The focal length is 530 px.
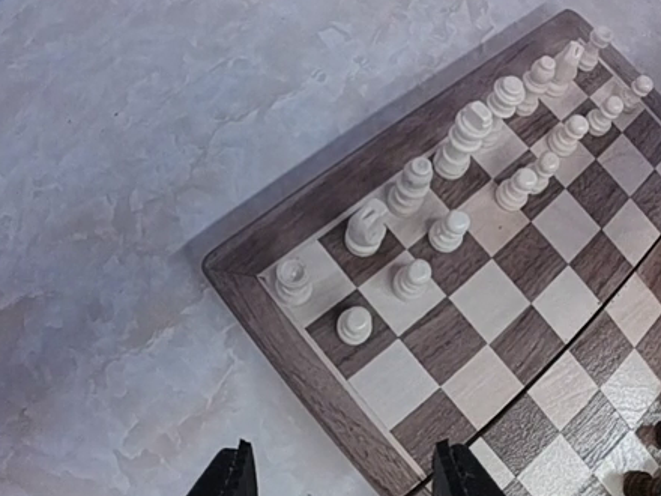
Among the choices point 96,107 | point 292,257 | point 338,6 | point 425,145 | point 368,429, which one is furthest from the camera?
point 338,6

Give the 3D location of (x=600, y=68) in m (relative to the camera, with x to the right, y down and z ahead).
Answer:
(0.171, -0.111, 0.293)

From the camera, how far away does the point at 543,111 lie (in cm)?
27.9

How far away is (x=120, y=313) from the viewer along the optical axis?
0.260m

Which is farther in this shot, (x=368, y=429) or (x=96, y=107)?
(x=96, y=107)

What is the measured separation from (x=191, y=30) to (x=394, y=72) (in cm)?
13.2

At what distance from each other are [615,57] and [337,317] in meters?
0.245

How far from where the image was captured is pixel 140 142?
287 mm

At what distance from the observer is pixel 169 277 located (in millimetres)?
267

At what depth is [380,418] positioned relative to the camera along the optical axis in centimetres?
22.8

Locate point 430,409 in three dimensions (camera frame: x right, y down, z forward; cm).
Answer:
(4.5, 7.3, 23.0)

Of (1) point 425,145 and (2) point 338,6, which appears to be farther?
(2) point 338,6

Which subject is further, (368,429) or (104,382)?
(104,382)

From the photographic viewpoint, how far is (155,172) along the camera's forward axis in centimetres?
28.3

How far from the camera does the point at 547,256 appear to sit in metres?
0.254

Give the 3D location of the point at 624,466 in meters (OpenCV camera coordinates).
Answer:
(0.147, 0.113, 0.225)

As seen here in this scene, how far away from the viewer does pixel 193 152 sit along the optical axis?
28.7 cm

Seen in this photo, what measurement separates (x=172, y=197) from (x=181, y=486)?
15.1 cm

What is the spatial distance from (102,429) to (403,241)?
0.178 m

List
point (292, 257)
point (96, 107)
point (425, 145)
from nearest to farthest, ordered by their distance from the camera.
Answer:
point (292, 257)
point (425, 145)
point (96, 107)

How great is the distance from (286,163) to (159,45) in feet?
0.384

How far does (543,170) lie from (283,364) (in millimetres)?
154

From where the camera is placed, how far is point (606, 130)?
0.272 m
